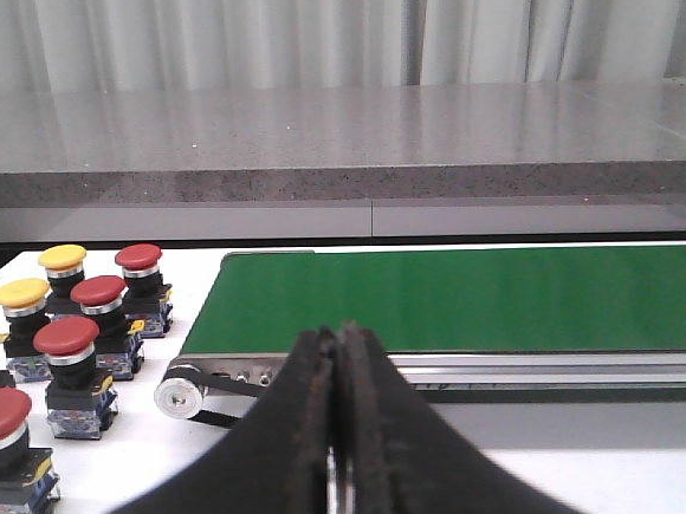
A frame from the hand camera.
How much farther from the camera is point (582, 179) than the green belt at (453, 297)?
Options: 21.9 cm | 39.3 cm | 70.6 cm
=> 21.9 cm
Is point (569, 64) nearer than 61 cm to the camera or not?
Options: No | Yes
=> No
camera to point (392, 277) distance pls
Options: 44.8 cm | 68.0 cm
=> 44.8 cm
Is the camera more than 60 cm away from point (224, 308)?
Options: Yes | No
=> No
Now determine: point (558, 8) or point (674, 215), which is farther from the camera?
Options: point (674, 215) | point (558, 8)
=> point (558, 8)
